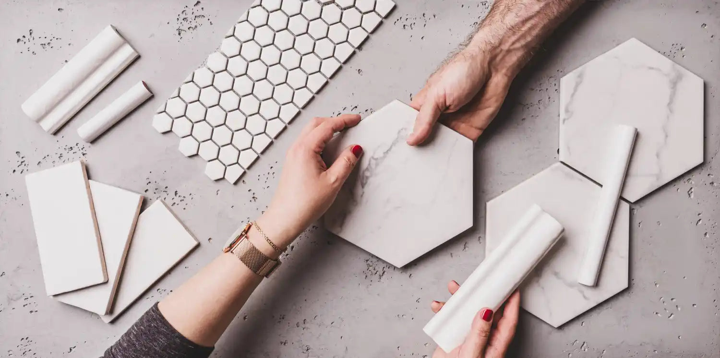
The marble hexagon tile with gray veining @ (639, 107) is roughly 17.0 cm across.
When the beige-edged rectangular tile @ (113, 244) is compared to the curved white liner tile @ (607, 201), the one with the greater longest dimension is the curved white liner tile.
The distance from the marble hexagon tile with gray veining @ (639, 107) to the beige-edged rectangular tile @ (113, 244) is 65.5 cm.
